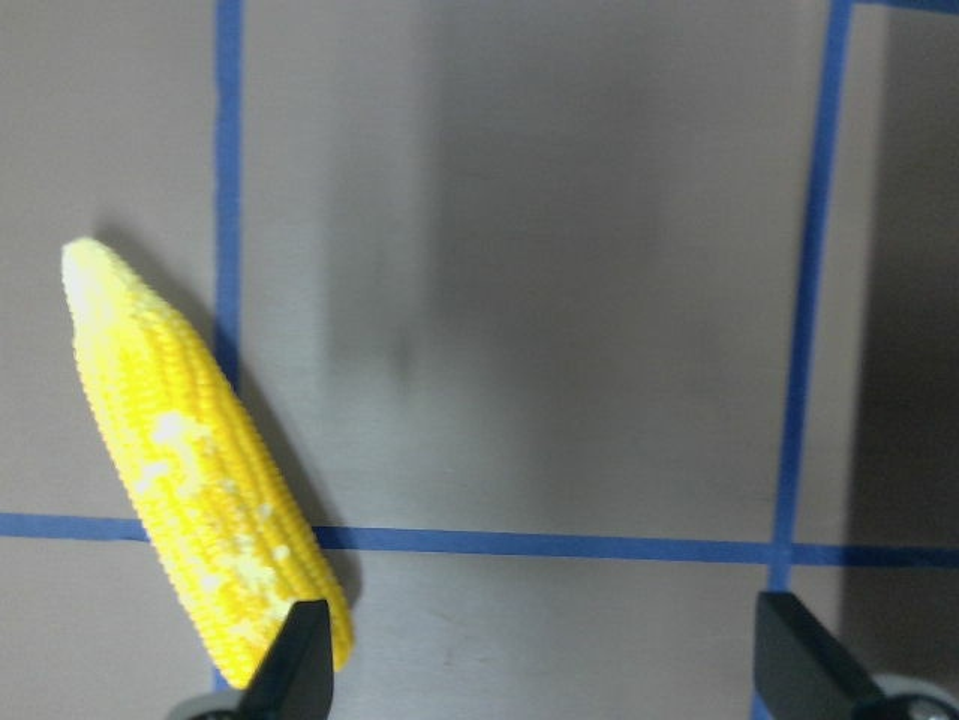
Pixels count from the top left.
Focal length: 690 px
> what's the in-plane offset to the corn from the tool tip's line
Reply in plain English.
Just 4.5 inches to the left and 0.0 inches up.
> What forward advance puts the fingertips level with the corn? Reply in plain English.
About 3.3 inches.
